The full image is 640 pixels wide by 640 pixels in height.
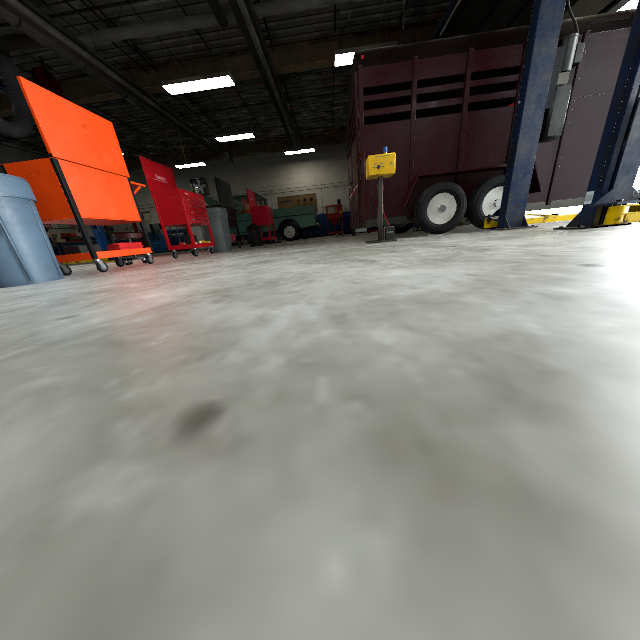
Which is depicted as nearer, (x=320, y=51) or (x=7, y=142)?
(x=320, y=51)

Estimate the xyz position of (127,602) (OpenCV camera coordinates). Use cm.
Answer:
(-10.1, 14.8, 12.2)

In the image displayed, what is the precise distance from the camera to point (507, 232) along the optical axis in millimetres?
2411

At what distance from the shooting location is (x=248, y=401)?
0.867 feet

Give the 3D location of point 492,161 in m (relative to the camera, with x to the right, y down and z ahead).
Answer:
(2.371, -2.179, 3.191)

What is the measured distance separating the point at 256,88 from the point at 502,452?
10553 mm

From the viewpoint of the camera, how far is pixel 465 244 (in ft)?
5.48

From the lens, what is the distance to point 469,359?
302mm

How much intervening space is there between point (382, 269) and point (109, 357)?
0.92 metres

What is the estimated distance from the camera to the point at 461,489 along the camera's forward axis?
0.16 meters

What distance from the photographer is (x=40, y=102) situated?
1.98 meters

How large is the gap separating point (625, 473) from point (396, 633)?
184mm

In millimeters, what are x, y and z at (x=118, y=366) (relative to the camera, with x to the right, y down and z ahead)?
(-327, 76, 377)

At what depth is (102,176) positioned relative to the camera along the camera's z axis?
8.168 feet

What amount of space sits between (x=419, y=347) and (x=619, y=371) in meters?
0.20

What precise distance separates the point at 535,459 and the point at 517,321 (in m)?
0.30

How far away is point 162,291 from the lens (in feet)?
3.31

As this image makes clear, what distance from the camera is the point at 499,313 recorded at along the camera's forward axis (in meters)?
0.43

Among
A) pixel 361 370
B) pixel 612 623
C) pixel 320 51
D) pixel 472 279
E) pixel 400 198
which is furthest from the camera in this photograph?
pixel 320 51

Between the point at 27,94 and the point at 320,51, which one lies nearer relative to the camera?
the point at 27,94

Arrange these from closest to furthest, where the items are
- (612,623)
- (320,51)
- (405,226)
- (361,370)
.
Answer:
(612,623), (361,370), (405,226), (320,51)

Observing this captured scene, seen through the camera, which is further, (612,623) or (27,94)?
(27,94)

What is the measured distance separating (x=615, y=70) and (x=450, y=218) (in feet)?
7.87
